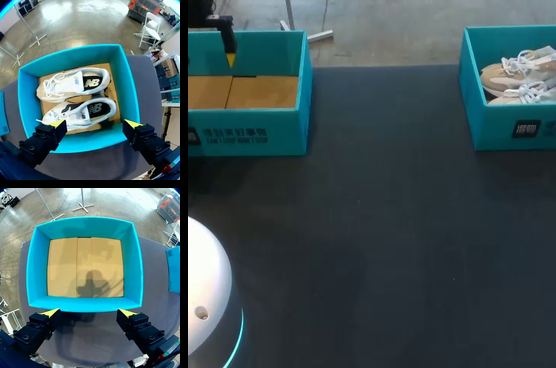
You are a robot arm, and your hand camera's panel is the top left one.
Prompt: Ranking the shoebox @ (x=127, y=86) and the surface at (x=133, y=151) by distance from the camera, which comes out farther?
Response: The surface at (x=133, y=151)

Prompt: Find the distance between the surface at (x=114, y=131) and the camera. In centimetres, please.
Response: Around 25.5 cm

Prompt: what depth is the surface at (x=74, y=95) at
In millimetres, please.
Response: Around 231 mm

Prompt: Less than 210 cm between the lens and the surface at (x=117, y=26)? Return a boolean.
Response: True

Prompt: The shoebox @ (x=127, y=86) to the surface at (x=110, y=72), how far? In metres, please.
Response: Around 0.137 m

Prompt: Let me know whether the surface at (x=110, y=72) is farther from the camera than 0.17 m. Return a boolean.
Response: True

